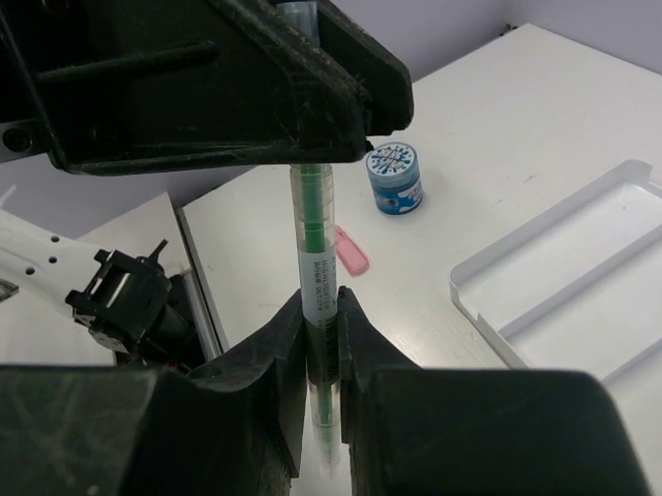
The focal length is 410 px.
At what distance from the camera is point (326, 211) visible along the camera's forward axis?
0.102 m

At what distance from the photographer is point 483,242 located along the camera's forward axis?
0.476 metres

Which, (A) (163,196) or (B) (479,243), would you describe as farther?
(A) (163,196)

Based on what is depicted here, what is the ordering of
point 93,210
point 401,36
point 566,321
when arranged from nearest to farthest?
point 566,321, point 93,210, point 401,36

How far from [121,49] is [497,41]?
2.526 ft

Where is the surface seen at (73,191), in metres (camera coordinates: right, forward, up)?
(-0.412, 0.623, 0.083)

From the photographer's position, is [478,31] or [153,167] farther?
[478,31]

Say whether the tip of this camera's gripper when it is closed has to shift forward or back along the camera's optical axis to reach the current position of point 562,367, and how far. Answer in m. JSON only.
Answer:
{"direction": "forward", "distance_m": 0.221}

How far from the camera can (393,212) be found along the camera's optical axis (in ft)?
1.745

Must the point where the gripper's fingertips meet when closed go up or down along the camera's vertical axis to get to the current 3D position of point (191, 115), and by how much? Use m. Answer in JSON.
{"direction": "up", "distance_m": 0.050}

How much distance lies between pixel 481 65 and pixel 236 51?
71.1 centimetres

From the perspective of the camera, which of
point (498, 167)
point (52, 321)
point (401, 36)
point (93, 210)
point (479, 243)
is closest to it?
point (479, 243)

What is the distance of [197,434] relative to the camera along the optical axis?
0.150ft

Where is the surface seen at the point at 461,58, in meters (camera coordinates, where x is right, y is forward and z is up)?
(0.217, 0.717, 0.332)

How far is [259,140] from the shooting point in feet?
0.290

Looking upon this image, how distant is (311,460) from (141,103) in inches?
14.51

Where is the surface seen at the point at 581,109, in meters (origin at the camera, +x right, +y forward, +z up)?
(0.340, 0.564, 0.191)

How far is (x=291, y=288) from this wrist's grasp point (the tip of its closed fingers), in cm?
36.4

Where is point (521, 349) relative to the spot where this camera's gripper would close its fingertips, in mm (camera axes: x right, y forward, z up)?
(181, 240, -82)

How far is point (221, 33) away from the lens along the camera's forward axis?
82 millimetres

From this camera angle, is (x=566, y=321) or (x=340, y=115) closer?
(x=340, y=115)

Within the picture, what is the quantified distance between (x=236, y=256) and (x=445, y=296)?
28.8 cm

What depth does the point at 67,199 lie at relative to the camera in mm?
625

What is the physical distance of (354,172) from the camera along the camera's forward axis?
0.608 meters

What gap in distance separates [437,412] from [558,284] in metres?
0.446

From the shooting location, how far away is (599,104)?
560mm

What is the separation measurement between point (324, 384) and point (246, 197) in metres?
0.542
